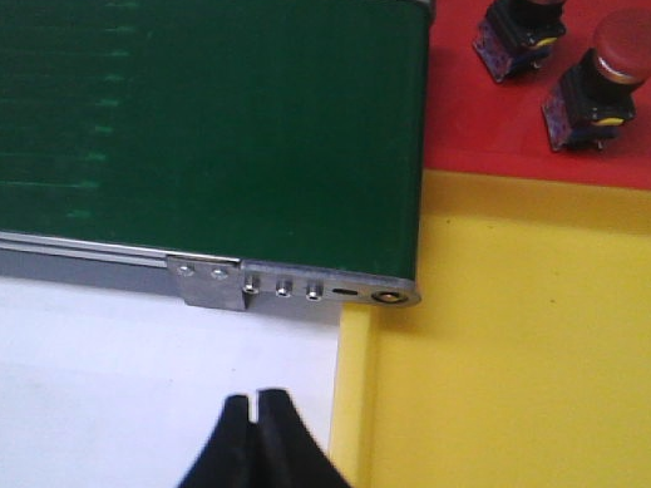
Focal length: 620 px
For alignment with the red button located at (625, 37), how should the TCP move across and up or down in its own frame, in centimetres?
=> 17.1 centimeters to the right, 7.2 centimeters up
How far is the red button located at (625, 37) in front of your fingers, counting only the gripper's forward direction, in centimetres?
=> roughly 21.6 centimeters
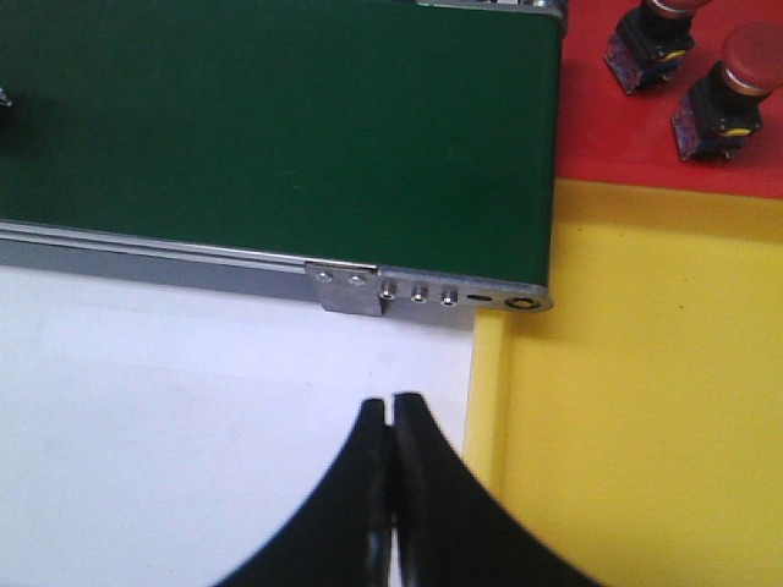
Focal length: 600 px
For alignment with the red button located at (751, 55), how should the TCP move across and up or down in its own frame, in centimetres?
=> 17.0 centimeters to the right, 6.9 centimeters up
How far is the red button located at (751, 55) in front of your fingers, counting only the gripper's forward direction, in centimetres?
=> roughly 21.3 centimeters
